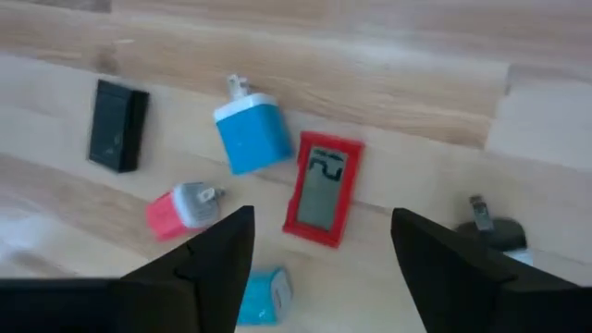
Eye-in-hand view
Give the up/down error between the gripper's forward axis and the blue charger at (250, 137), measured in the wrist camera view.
up by 1.4 centimetres

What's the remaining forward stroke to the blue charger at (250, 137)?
6.2 centimetres

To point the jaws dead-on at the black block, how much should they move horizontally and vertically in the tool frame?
left by 13.9 centimetres, up by 0.9 centimetres

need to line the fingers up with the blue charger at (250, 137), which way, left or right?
left

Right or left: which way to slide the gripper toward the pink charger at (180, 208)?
left

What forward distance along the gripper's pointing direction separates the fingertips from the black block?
11.6 centimetres

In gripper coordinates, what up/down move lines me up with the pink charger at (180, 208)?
down by 3.2 centimetres

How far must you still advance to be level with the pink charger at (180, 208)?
6.8 centimetres

